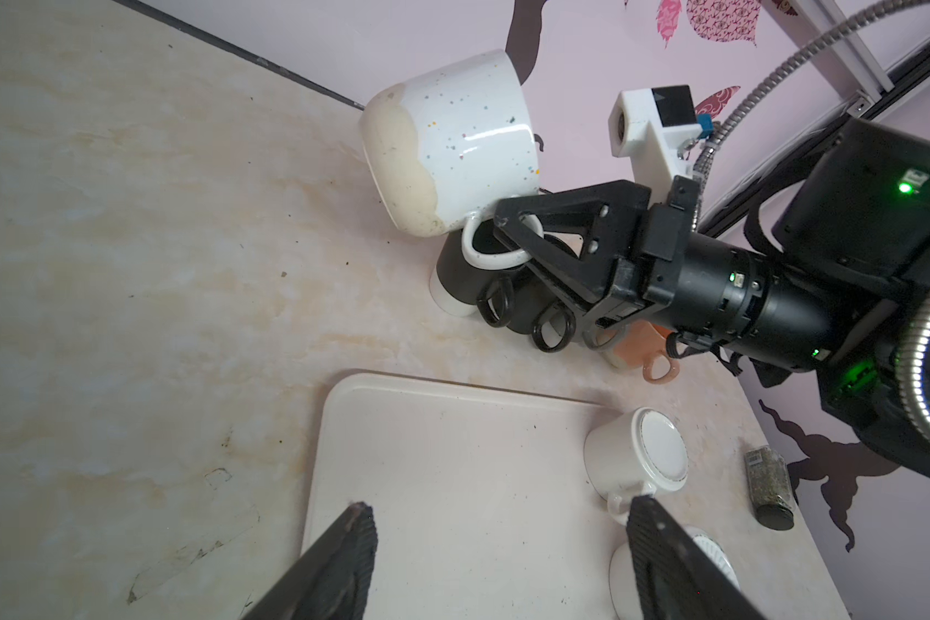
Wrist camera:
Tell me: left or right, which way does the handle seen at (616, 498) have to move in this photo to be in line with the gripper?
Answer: Left.
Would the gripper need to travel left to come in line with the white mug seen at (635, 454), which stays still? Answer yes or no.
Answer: No.
